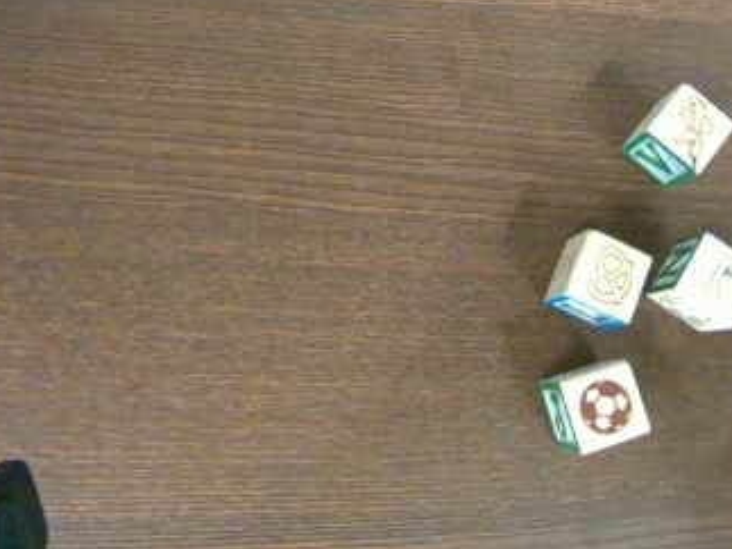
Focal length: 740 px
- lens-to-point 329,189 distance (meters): 0.328
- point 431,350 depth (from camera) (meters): 0.320
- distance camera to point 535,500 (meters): 0.313
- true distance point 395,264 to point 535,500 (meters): 0.117
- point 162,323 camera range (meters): 0.315
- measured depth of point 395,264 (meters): 0.324
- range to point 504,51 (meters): 0.343
